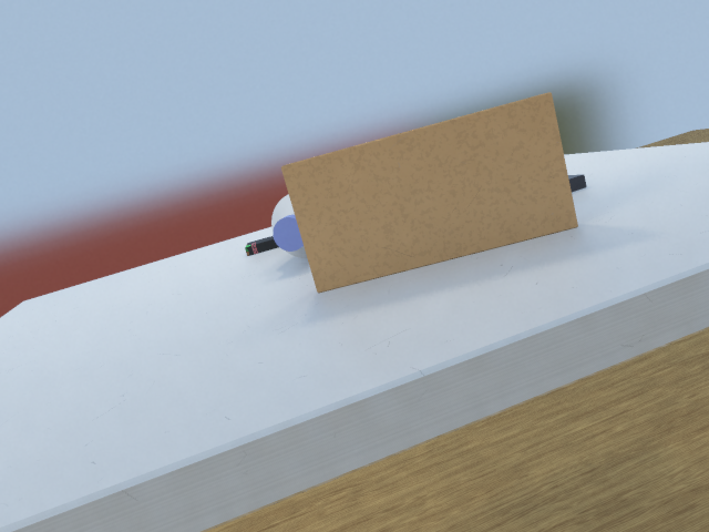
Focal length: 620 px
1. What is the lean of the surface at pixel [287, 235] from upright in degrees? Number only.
0
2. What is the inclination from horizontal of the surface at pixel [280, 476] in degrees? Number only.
90
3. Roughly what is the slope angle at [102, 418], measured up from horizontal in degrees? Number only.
0
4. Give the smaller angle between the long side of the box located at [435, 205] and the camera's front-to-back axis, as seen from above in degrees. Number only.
84
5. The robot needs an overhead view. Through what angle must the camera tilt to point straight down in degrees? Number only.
79
